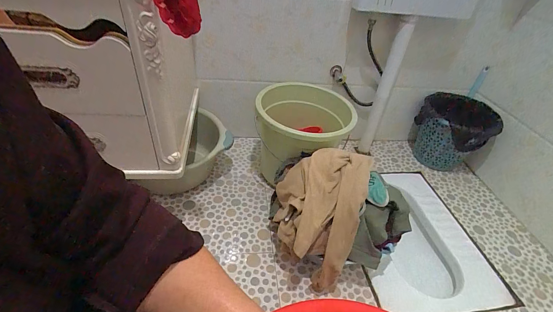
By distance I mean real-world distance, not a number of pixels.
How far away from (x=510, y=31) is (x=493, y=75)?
0.533ft

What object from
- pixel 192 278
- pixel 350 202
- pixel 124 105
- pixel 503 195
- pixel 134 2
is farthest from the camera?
pixel 503 195

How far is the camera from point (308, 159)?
0.731 m

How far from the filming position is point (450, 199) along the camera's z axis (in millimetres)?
1038

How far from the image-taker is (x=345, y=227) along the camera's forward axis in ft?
2.129

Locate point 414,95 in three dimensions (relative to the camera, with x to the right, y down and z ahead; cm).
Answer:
(59.4, -26.0, 119.3)

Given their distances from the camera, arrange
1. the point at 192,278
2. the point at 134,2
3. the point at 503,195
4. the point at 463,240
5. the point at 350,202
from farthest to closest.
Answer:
the point at 503,195 → the point at 463,240 → the point at 350,202 → the point at 134,2 → the point at 192,278

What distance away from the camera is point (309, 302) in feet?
1.757

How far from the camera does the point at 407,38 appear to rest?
38.13 inches

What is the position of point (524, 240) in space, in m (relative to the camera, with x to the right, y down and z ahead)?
(0.818, 0.277, 0.912)

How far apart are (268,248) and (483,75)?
1.069m

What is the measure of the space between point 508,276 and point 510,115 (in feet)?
1.824

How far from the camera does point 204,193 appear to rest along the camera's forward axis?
36.45 inches

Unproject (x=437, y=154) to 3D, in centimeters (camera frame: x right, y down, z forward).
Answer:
(64.2, -0.4, 110.1)

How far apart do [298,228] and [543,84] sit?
94.2cm

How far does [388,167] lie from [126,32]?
1022 millimetres

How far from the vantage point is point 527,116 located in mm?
950

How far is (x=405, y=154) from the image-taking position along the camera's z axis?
120.8 cm

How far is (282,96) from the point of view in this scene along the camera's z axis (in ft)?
3.357

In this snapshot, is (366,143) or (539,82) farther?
(366,143)

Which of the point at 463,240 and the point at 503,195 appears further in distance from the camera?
the point at 503,195

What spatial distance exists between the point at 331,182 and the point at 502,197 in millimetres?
817

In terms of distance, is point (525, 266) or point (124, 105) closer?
point (124, 105)
